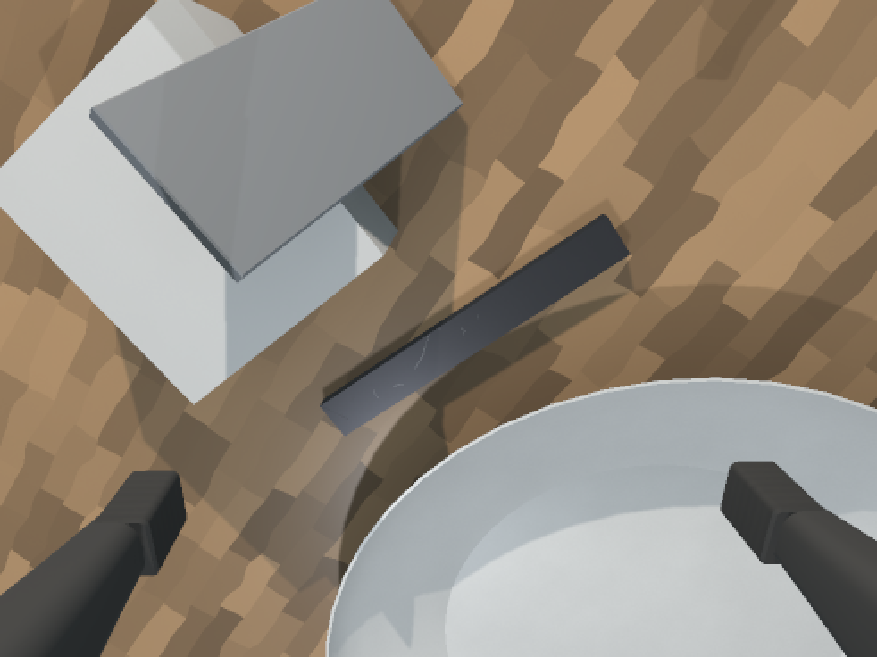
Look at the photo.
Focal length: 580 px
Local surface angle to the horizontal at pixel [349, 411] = 0°
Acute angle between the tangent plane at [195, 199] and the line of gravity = 42°
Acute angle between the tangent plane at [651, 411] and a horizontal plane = 28°
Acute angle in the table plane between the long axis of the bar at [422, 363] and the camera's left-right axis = 35°
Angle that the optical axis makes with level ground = 72°
